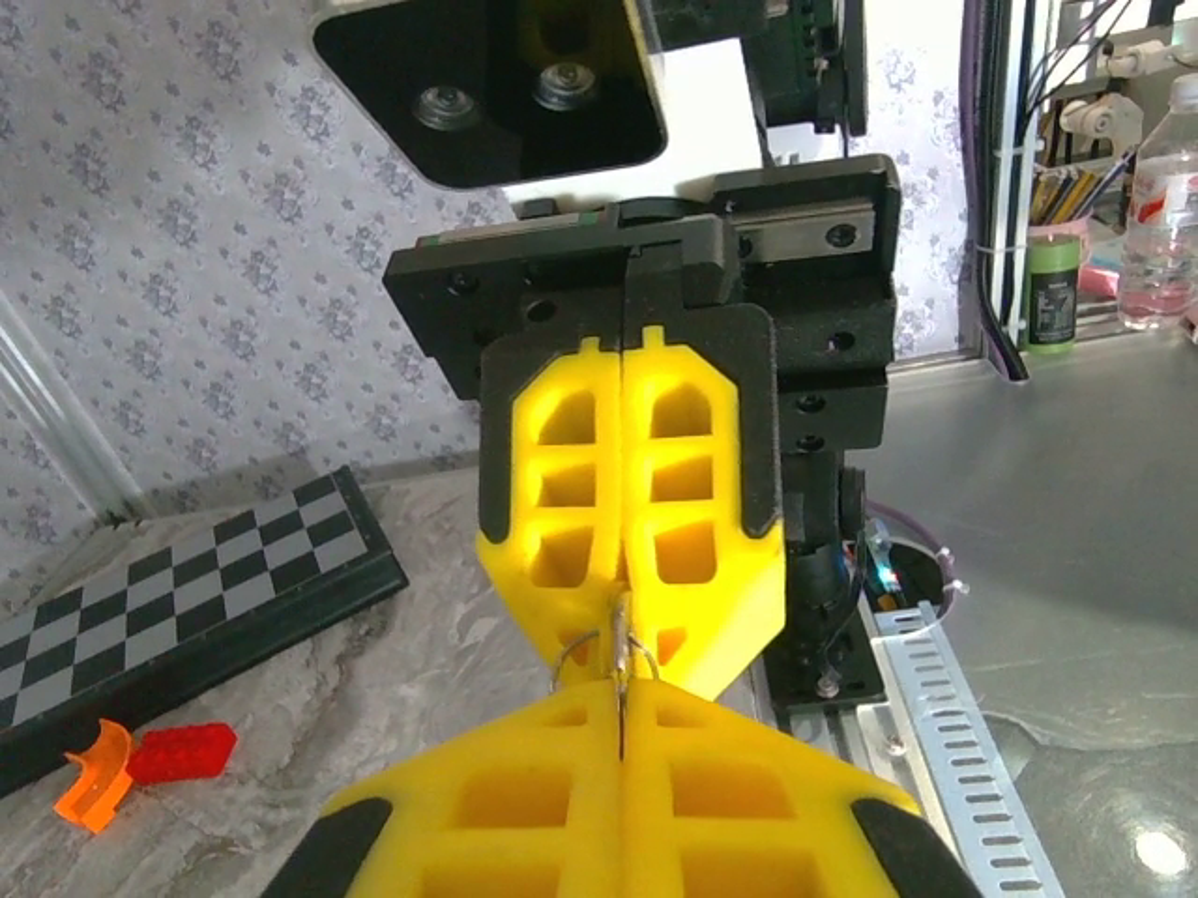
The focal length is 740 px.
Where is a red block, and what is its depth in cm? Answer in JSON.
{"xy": [184, 753], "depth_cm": 50.9}
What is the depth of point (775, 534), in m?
0.11
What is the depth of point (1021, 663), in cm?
45.4
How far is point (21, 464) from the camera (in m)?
0.80
